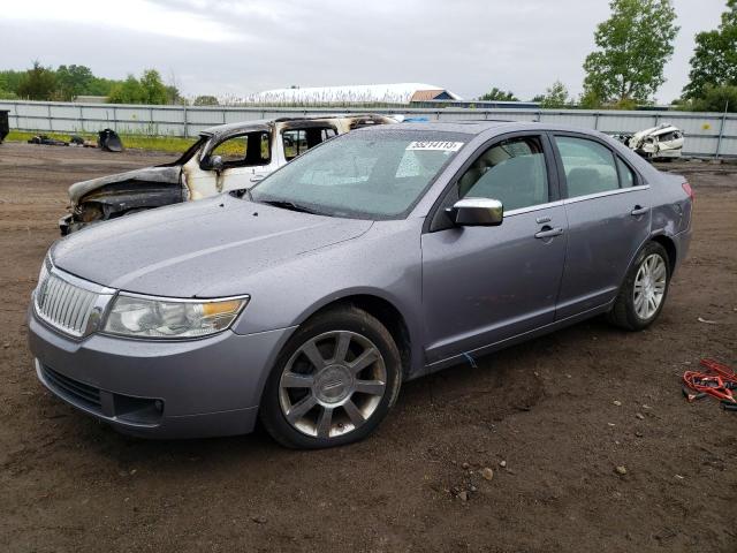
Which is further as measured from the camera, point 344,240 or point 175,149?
point 175,149

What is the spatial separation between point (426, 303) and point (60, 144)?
30.9m

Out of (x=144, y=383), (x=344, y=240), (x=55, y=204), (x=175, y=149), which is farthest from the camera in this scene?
(x=175, y=149)

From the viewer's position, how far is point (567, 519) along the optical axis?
8.98 feet

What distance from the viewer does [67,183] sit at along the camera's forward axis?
1563cm

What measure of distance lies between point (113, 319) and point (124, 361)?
201 millimetres

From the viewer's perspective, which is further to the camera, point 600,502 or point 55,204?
point 55,204

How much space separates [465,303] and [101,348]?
190cm

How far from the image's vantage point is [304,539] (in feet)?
8.41

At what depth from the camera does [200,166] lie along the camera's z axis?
25.0 feet

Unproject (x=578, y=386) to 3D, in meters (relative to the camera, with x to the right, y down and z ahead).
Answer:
(1.37, 0.72, 4.11)

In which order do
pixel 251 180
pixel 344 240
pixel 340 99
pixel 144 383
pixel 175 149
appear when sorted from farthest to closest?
pixel 340 99 → pixel 175 149 → pixel 251 180 → pixel 344 240 → pixel 144 383

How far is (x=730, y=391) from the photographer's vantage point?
13.3 ft

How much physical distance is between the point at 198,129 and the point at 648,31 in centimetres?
4193

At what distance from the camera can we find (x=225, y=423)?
2.85 m

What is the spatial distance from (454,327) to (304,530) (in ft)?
4.69

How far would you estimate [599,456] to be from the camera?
3.25m

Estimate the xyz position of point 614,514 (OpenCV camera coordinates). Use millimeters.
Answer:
(1084, 1048, 2779)

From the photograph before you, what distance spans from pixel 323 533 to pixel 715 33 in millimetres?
61735

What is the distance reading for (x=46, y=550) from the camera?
2.47 m

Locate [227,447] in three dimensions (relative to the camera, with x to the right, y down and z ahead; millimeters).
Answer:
(-724, 877, 3234)

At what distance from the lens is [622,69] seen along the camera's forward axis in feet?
181

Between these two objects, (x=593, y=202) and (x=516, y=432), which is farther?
(x=593, y=202)
